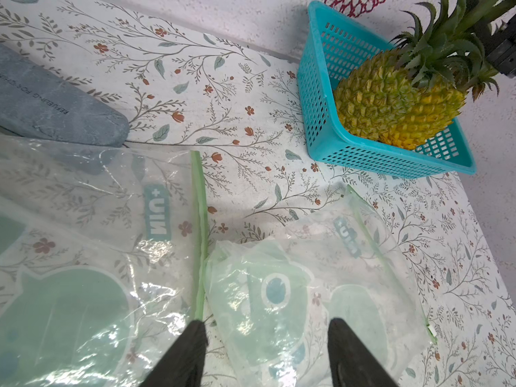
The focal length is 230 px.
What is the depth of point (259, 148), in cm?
35.4
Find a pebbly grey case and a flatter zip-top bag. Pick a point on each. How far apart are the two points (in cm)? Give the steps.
Pebbly grey case: pixel (33, 98), depth: about 22.2 cm
Flatter zip-top bag: pixel (68, 282), depth: about 21.0 cm
Difference in the image plane: about 17.1 cm
Depth difference = 22.2 - 21.0 = 1.2 cm
Total distance = sqrt(difference in the image plane^2 + depth difference^2) = sqrt(17.1^2 + 1.2^2) = 17.1 cm
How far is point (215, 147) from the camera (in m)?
0.322
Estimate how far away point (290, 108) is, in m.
0.414
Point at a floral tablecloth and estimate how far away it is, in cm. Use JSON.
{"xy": [244, 105], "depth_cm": 37.0}
